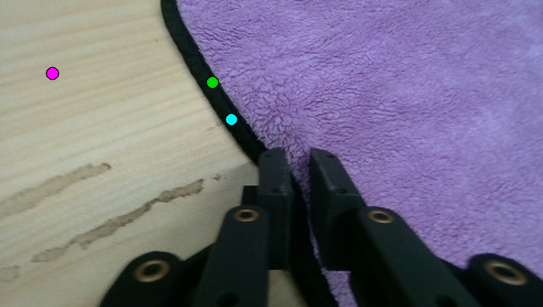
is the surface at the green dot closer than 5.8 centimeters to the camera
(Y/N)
N
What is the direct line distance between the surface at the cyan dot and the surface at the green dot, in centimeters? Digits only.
2.3
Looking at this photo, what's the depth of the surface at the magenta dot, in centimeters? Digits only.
12.7
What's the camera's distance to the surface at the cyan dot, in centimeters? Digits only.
12.7
